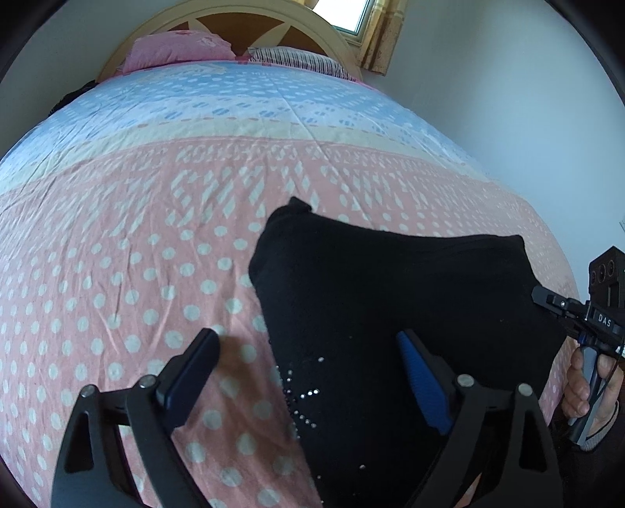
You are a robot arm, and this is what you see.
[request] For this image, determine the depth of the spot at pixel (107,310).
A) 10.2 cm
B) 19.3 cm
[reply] A) 10.2 cm
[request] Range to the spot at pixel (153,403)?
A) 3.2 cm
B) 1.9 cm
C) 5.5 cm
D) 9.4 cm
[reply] C) 5.5 cm
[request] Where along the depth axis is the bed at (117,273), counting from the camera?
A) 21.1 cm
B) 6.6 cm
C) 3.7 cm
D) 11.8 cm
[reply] D) 11.8 cm
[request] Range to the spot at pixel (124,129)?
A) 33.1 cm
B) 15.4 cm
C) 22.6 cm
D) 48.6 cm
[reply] C) 22.6 cm
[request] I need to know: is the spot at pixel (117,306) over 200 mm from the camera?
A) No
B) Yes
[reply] A) No
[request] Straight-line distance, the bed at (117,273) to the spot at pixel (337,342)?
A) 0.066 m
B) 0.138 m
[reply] B) 0.138 m
